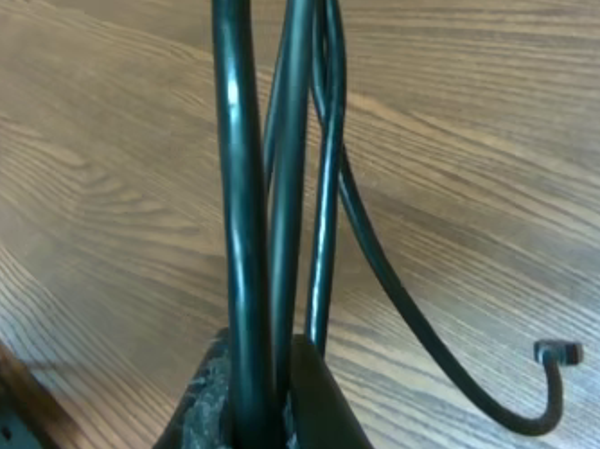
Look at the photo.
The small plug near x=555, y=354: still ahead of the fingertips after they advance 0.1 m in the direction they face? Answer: Yes
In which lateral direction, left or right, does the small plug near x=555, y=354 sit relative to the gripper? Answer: In the photo, the small plug near x=555, y=354 is found to the right of the gripper.
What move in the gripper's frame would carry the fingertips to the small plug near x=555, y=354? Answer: Measured from the fingertips in the gripper's frame, the small plug near x=555, y=354 lies 0.161 m to the right, 0.181 m down and 0.189 m forward.
